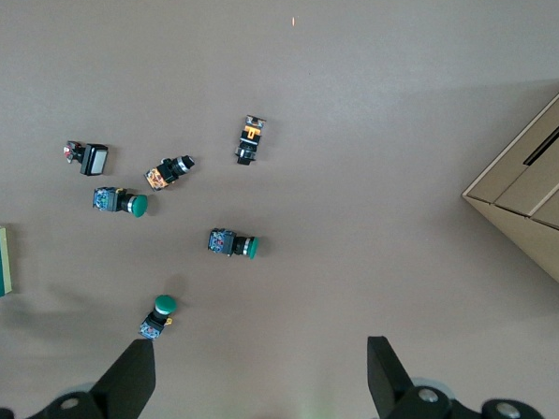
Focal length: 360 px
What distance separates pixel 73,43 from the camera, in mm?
~570mm.
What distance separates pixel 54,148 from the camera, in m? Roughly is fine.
~0.61m.
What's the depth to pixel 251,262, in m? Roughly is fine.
~0.64m.
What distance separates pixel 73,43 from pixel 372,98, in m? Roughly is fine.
~0.48m.
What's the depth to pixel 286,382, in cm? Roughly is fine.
~68cm.
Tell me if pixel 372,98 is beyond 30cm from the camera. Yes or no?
Yes.
